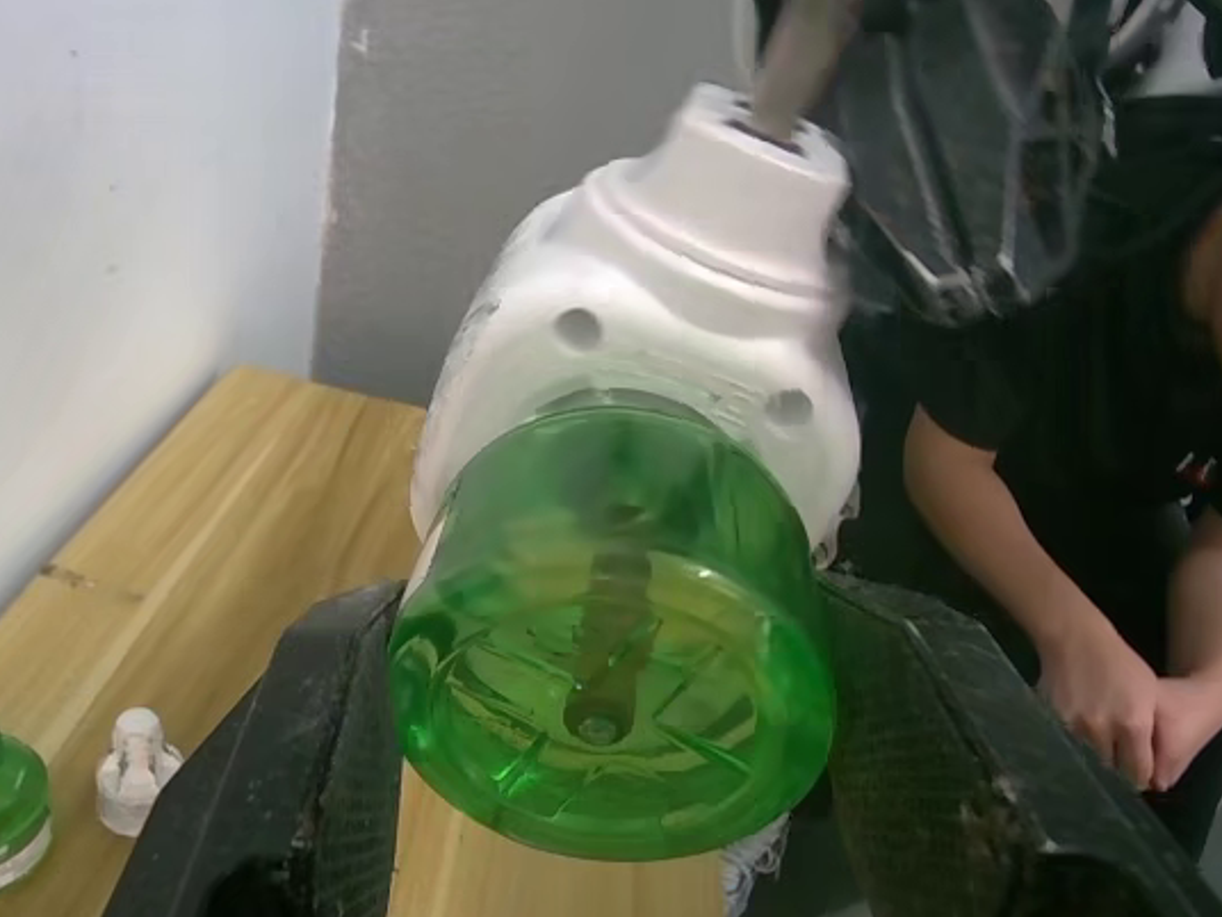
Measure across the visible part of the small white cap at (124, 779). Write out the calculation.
Physical span ≈ 3.7 cm
Endpoints: (100, 819), (159, 724)
Span in the image = √((159 - 100)² + (819 - 724)²) = 112 px
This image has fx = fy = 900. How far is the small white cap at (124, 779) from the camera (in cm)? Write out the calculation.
Distance from the camera = focal length × physical span / span in the image = 900 × 3.7 / 112 = 29.7 cm
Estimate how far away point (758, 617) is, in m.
0.075
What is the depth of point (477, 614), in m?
0.080
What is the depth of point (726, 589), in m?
0.075
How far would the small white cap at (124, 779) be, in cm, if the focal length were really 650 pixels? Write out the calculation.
Distance from the camera = focal length × physical span / span in the image = 650 × 3.7 / 112 = 21.5 cm
